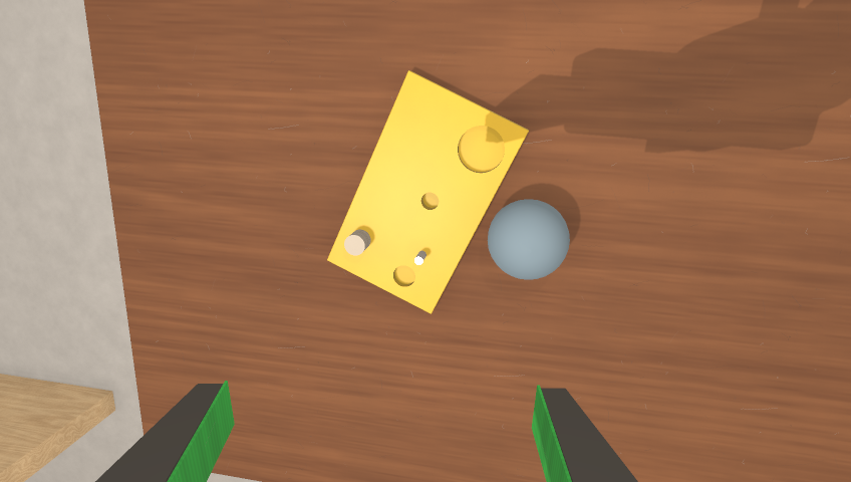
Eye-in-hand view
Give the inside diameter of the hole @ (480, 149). about 3.4cm
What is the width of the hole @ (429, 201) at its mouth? about 1.4cm
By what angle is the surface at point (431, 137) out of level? about 0 degrees
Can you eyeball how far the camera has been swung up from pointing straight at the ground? about 19 degrees
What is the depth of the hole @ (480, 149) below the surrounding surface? about 0.6cm
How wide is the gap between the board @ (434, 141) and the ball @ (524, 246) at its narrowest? about 1.0cm
